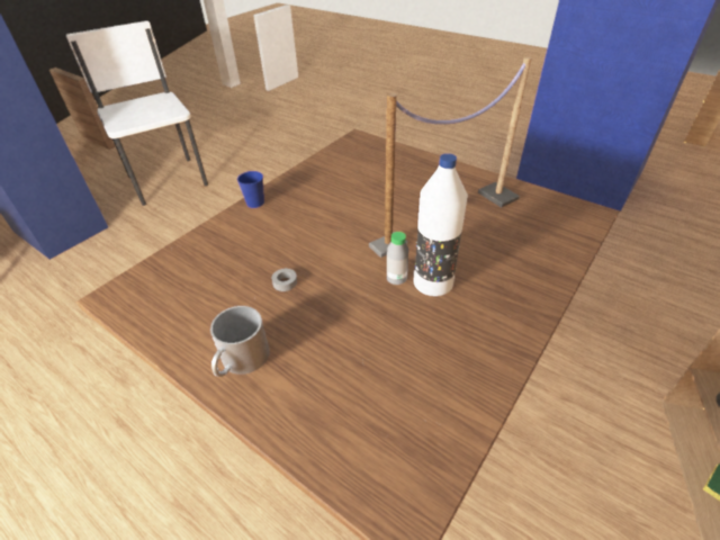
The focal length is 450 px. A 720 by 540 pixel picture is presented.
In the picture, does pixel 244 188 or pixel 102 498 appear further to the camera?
pixel 102 498

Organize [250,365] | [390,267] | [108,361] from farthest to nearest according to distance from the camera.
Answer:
[108,361]
[390,267]
[250,365]

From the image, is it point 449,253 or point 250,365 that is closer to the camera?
point 250,365

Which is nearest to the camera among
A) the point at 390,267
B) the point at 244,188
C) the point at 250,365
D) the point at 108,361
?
the point at 250,365

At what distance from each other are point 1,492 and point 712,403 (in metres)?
2.291

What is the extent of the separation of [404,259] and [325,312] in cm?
20.3

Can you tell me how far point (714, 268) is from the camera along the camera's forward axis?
2159 millimetres

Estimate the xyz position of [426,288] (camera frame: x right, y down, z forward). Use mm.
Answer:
(145, 40, 978)

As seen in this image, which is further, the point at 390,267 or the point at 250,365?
the point at 390,267

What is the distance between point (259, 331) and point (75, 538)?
1.124m

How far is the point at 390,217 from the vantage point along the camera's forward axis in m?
1.042

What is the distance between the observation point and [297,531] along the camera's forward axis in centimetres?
136.4

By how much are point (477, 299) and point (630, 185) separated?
192.9 cm

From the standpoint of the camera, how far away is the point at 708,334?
6.133 ft

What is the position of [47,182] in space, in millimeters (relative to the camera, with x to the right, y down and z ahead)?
(-1511, -422, 2178)

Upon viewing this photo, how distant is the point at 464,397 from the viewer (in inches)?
31.49

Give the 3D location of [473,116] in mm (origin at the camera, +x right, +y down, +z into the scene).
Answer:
(255, -346, 1013)

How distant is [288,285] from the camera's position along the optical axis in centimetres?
99.9

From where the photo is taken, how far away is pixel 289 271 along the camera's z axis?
1.027m

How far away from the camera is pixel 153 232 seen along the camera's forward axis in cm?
248.4

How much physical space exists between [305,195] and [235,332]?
531 mm

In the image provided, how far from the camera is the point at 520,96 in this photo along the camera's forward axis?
1061mm

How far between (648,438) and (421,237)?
1.260 metres
